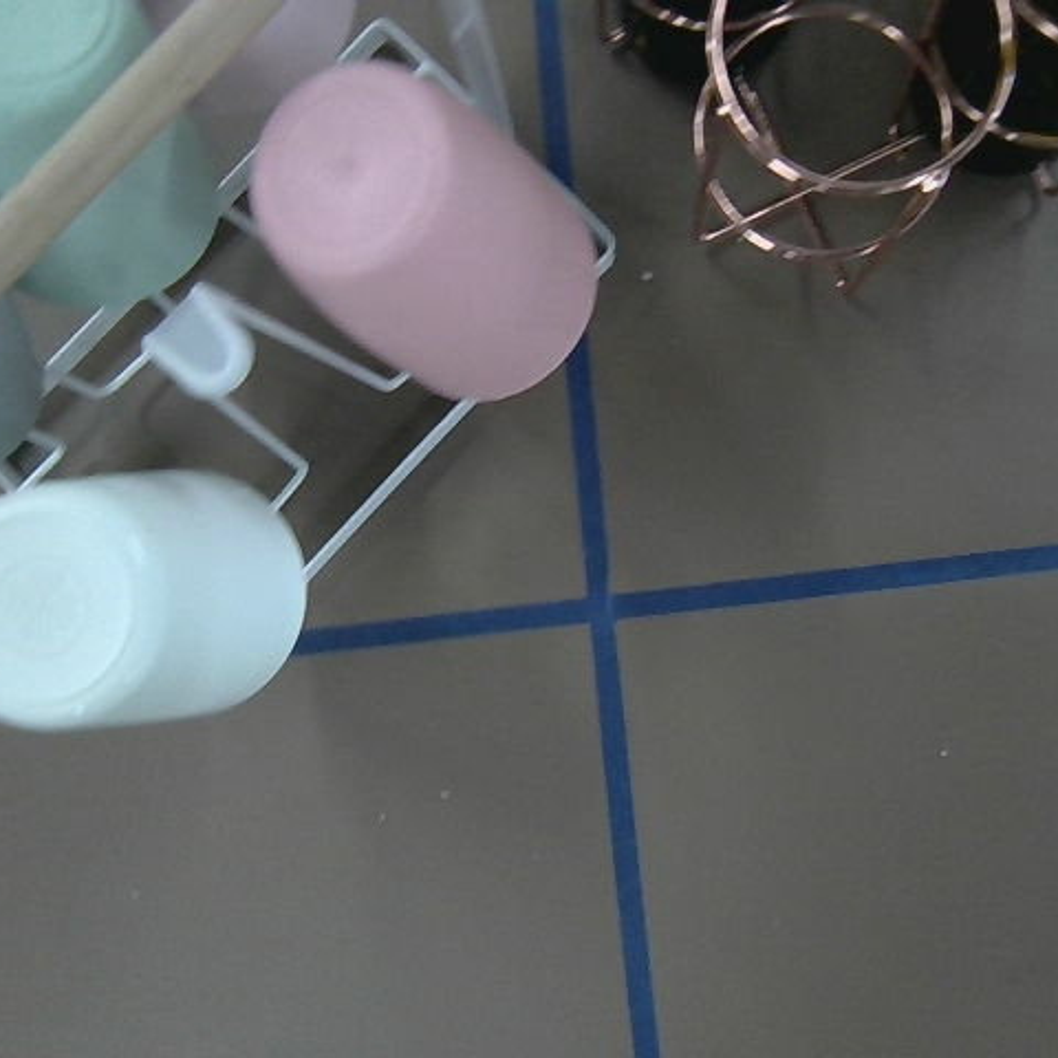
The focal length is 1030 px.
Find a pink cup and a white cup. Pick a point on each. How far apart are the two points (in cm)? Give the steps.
Pink cup: pixel (426, 232), depth ≈ 25.9 cm
White cup: pixel (117, 598), depth ≈ 24.2 cm
Offset across the image ≈ 11.5 cm
Depth offset = 25.9 − 24.2 = 1.7 cm
Distance = √(offset across the image² + depth offset²) = √(11.5² + 1.7²) = 11.6 cm
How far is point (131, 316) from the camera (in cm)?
40.5
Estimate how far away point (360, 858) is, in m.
0.398
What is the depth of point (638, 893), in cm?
39.5
